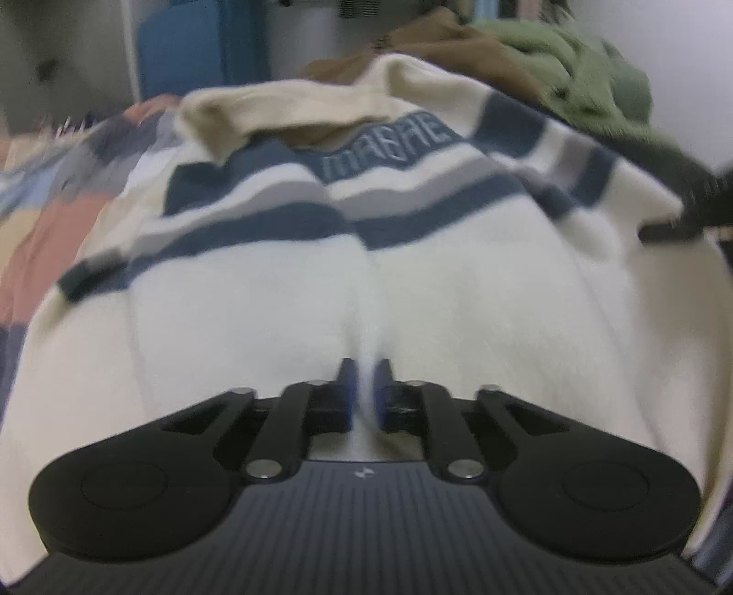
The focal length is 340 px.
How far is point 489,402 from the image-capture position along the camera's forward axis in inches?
3.58

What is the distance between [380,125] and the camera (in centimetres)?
34.1

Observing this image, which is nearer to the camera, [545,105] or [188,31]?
[545,105]

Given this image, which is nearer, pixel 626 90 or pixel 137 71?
pixel 626 90

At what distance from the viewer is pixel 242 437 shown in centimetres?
7.9

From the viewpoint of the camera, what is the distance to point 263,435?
72mm

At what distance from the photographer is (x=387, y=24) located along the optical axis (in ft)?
6.115

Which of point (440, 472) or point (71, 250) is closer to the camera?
point (440, 472)

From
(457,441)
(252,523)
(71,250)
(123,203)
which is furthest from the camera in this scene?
(123,203)

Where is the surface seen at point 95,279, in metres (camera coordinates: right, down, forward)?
(-0.219, -0.011, 0.216)

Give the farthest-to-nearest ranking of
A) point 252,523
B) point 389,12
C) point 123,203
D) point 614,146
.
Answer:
point 389,12 → point 614,146 → point 123,203 → point 252,523

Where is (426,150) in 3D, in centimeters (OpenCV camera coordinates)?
(5.3, -12.8, 29.1)

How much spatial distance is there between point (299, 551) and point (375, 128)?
0.366 metres

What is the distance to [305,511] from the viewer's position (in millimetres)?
49

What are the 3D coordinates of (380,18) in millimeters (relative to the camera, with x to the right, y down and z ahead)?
(88, -1892, 1834)

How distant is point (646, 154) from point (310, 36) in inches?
95.71

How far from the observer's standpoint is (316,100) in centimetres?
33.6

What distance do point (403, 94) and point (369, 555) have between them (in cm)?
46.6

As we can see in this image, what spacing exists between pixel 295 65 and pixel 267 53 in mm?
241

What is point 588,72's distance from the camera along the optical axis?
1.595 feet

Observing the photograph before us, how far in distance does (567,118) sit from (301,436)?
2.262ft

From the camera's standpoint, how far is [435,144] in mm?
292

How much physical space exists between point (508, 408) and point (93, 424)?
0.674ft
